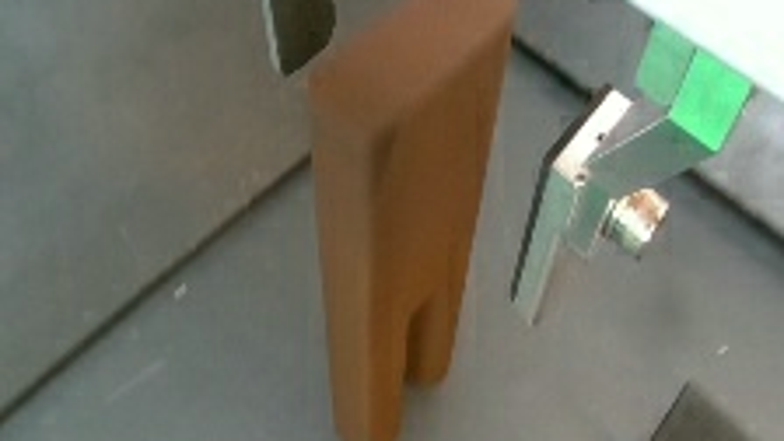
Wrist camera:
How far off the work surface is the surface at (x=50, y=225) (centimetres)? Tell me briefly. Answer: Measured up from the work surface, the surface at (x=50, y=225) is at 3.9 cm.
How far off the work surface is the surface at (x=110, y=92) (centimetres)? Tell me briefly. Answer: The surface at (x=110, y=92) is 6.0 cm above the work surface.
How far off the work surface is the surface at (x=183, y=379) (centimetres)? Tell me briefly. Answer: Relative to the work surface, the height of the surface at (x=183, y=379) is 0.0 cm.
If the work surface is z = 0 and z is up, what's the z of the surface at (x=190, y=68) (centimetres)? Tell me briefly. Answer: Relative to the work surface, the height of the surface at (x=190, y=68) is 5.3 cm.
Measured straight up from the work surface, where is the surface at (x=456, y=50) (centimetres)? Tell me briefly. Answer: Relative to the work surface, the height of the surface at (x=456, y=50) is 14.9 cm.
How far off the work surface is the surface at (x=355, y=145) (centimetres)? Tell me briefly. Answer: Relative to the work surface, the height of the surface at (x=355, y=145) is 14.8 cm.
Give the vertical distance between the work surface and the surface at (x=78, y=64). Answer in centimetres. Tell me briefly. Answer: The surface at (x=78, y=64) is 7.1 cm above the work surface.
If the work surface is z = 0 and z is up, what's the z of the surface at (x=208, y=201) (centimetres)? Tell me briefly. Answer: Measured up from the work surface, the surface at (x=208, y=201) is at 1.7 cm.
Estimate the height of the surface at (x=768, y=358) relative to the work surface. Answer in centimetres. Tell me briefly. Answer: Measured up from the work surface, the surface at (x=768, y=358) is at 0.0 cm.
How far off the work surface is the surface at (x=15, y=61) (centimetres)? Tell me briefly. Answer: Relative to the work surface, the height of the surface at (x=15, y=61) is 8.0 cm.
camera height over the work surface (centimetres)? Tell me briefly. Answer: The camera is 23.4 cm above the work surface.
